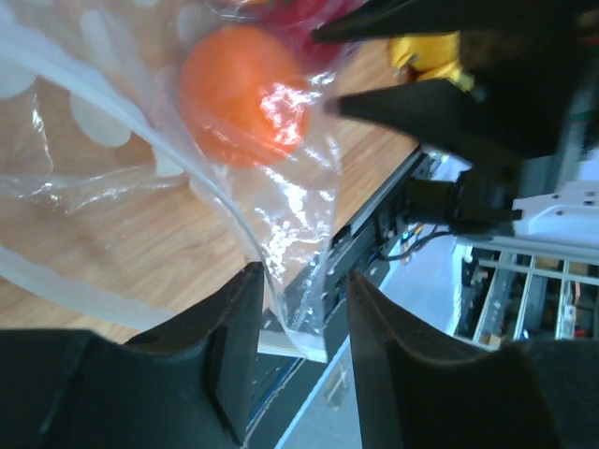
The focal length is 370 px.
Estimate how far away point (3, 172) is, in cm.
14.8
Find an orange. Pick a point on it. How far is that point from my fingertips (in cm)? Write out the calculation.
Where the fingertips would meet: pixel (303, 273), depth ≈ 14.9 cm
Orange: pixel (244, 98), depth ≈ 18.3 cm
Ahead = object depth − fingertip depth = 18.3 − 14.9 = 3.4 cm
Right of the fingertips ≈ -3.0 cm
Down from the fingertips ≈ -8.3 cm
Straight-line distance = √(ahead² + right² + down²) = √(3.4² + (-3.0)² + (-8.3)²) = 9.5 cm
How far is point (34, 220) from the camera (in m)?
0.160
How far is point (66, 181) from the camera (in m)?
0.168
